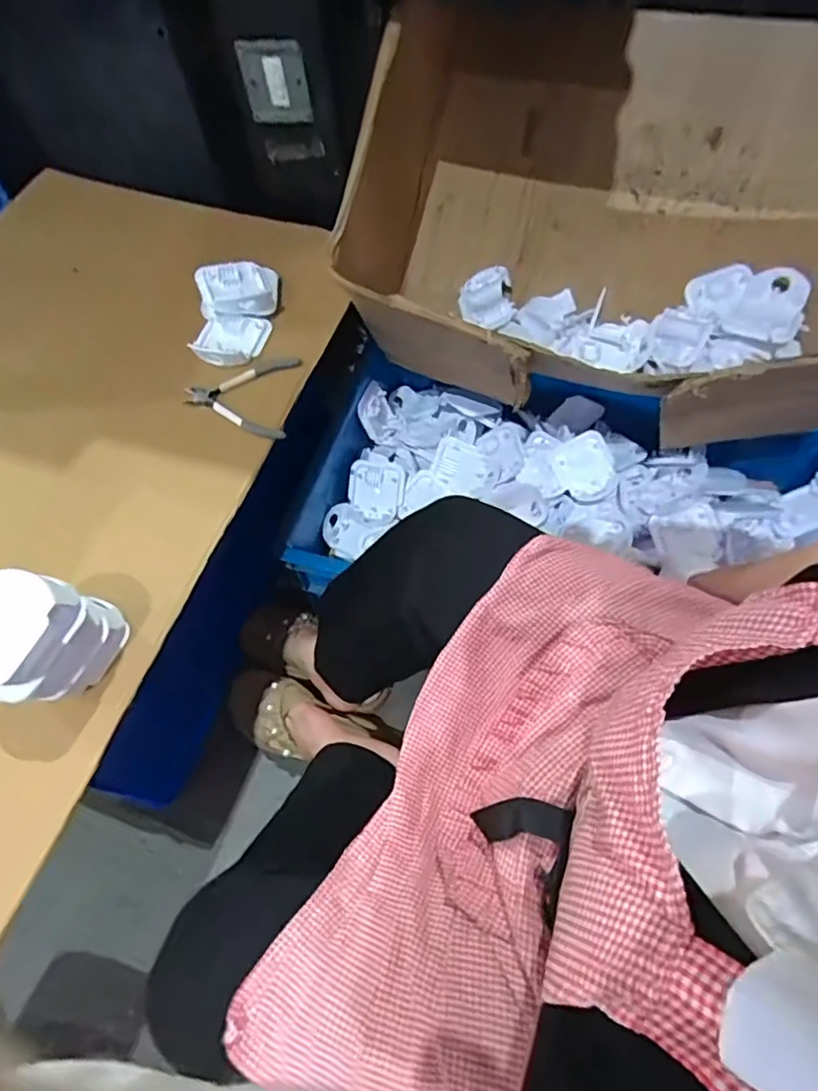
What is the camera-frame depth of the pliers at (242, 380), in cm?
73.7
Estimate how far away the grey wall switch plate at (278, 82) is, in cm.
73.7
